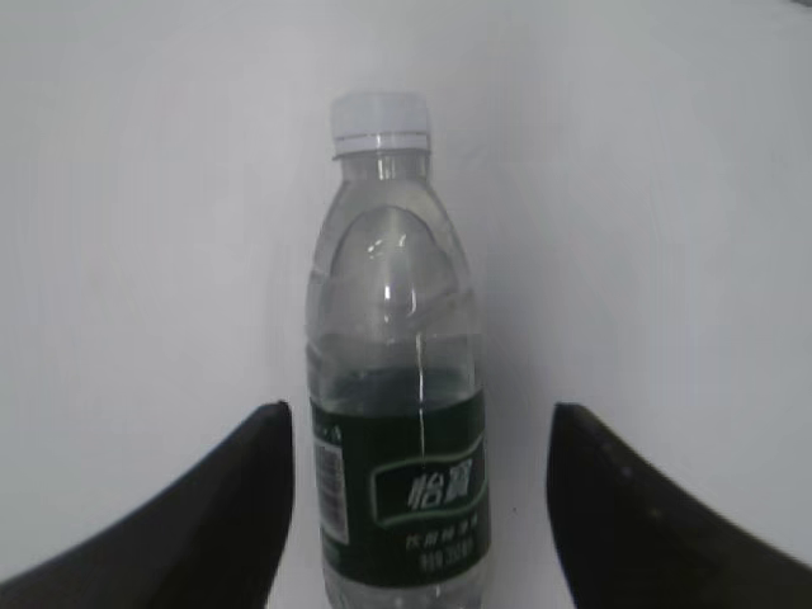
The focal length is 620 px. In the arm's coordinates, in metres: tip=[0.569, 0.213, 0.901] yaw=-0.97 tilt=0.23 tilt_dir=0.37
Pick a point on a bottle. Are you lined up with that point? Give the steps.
Bottle: pixel (393, 320)
Where the gripper would land: (404, 368)
Offset right in the image ~ -0.003 m
Offset up in the image ~ 0.014 m
Image right, in the arm's axes = (cos(yaw), sin(yaw)) = (cos(-0.97), sin(-0.97)) = (0.565, -0.825)
Image up, in the arm's axes = (-sin(yaw), cos(yaw)) = (0.825, 0.565)
Move = offset right * image right + offset up * image up = -0.003 * (0.565, -0.825) + 0.014 * (0.825, 0.565) = (0.010, 0.010) m
New position = tip + move = (0.569, 0.213) + (0.010, 0.010) = (0.579, 0.223) m
Distance to move = sqrt(0.010**2 + 0.010**2) = 0.014 m
Lined up (within 0.02 m)? 0.014 < 0.02, so yes
